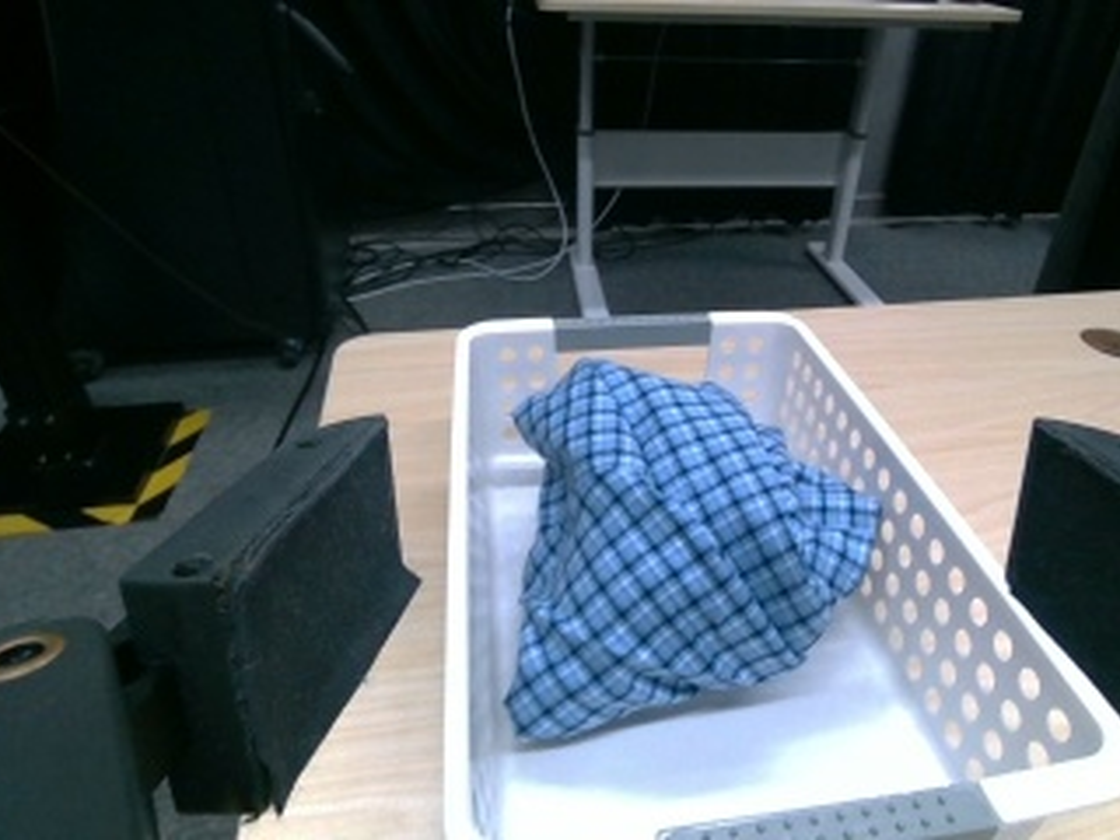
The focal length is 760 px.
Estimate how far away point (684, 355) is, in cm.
51.2
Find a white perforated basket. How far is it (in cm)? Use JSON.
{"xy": [946, 649], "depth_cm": 26.4}
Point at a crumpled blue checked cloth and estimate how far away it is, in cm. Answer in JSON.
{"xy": [684, 544], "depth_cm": 24.6}
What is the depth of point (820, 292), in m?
2.160
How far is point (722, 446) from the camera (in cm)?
27.3
